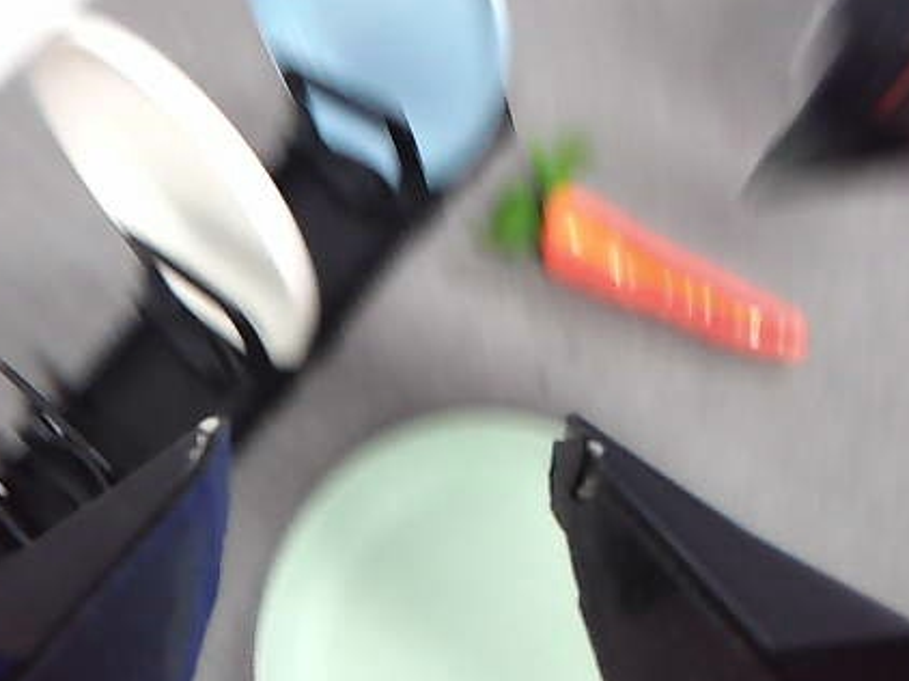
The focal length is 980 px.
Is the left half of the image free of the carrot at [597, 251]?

yes

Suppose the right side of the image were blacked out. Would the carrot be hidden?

yes

